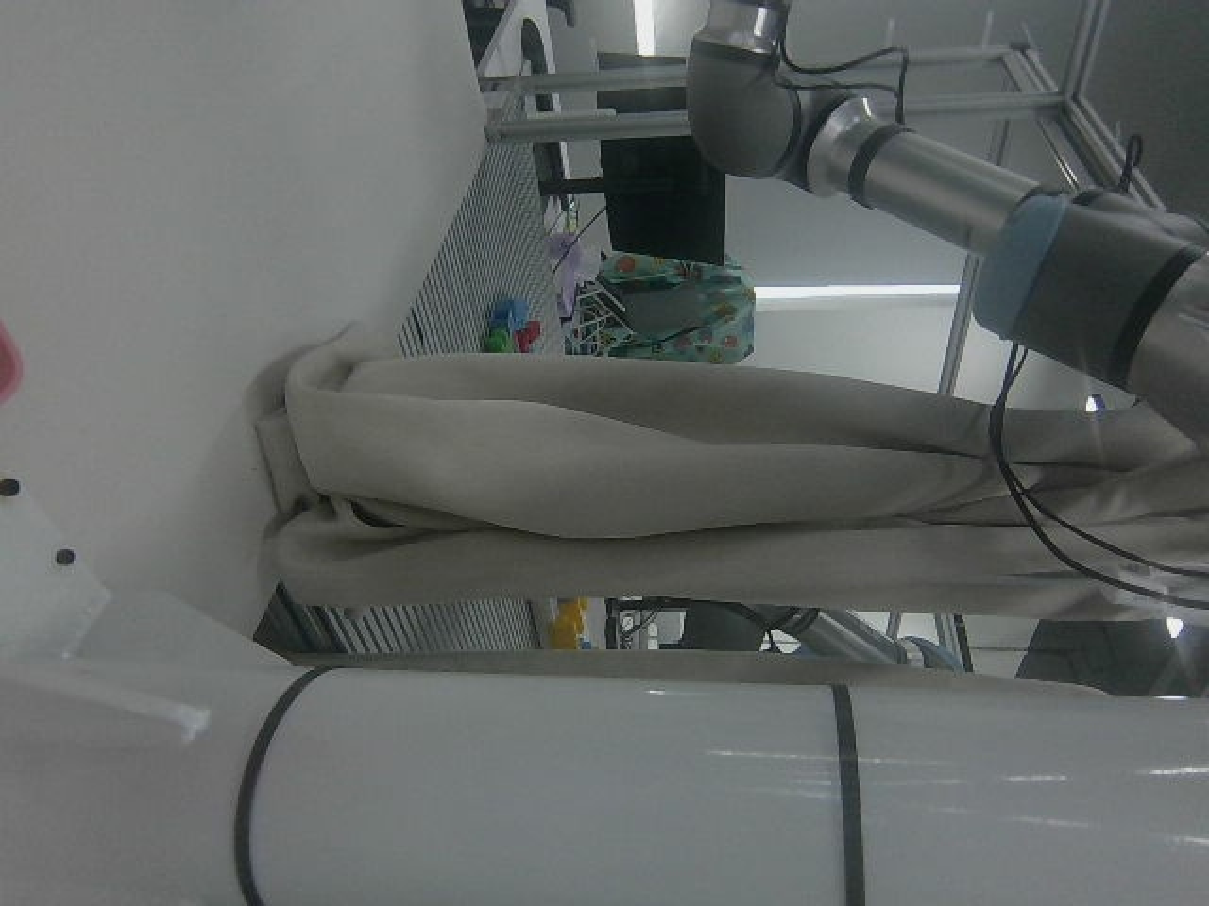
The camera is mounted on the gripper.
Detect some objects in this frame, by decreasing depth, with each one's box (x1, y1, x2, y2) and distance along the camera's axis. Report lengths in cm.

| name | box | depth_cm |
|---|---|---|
| colorful toy | [484, 300, 542, 353] | 151.4 |
| pink object | [0, 321, 23, 404] | 37.2 |

